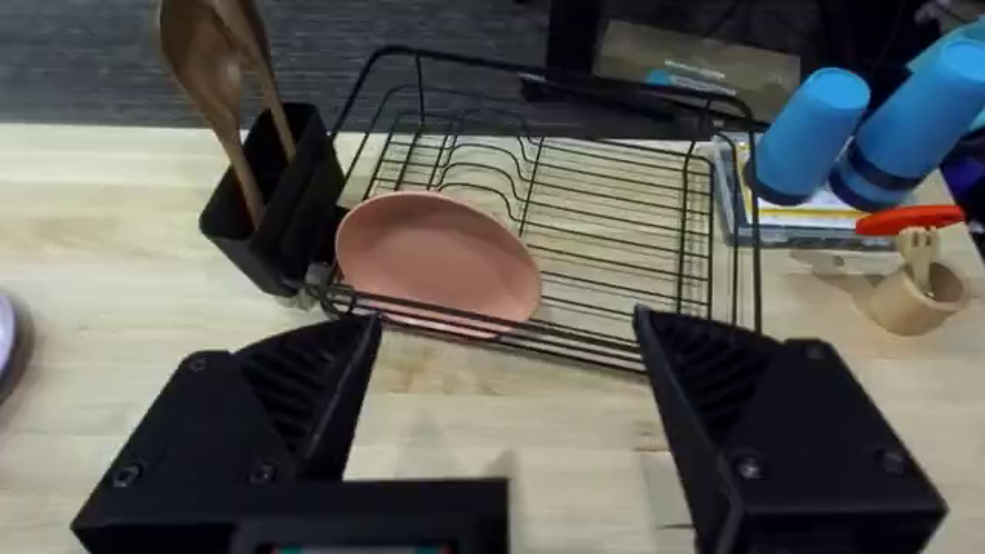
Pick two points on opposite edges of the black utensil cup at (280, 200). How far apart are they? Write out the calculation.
True size ≈ 15.1 cm
Endpoints: (240, 270), (324, 127)
Size in the image = √((324 − 240)² + (270 − 127)²) = 166 px
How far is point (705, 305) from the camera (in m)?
0.553
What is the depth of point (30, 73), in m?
2.009
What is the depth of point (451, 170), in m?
0.635
